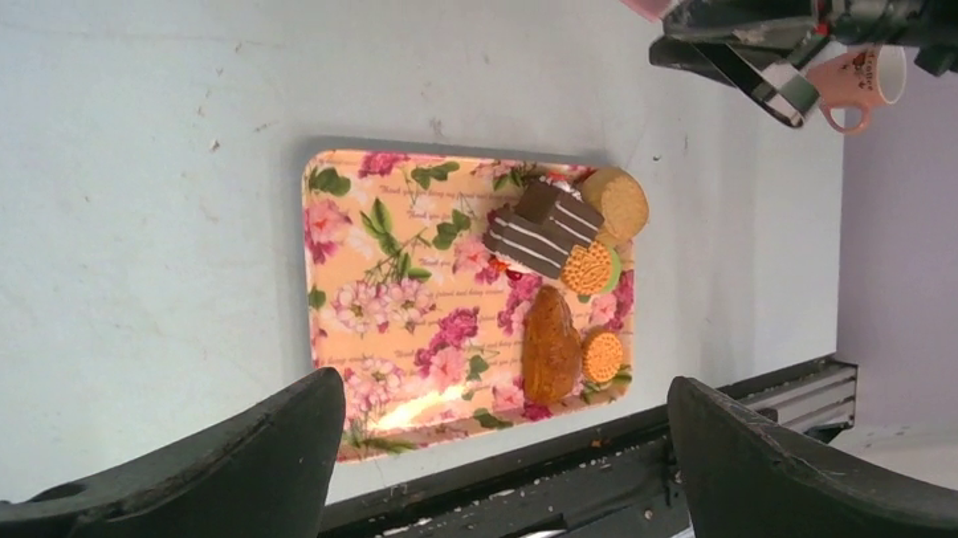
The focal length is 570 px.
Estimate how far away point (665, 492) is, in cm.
60.8
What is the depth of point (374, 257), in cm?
40.2
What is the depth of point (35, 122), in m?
0.296
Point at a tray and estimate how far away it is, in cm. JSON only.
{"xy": [382, 305], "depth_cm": 40.9}
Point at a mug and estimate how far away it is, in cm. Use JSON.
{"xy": [859, 82], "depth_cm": 62.6}
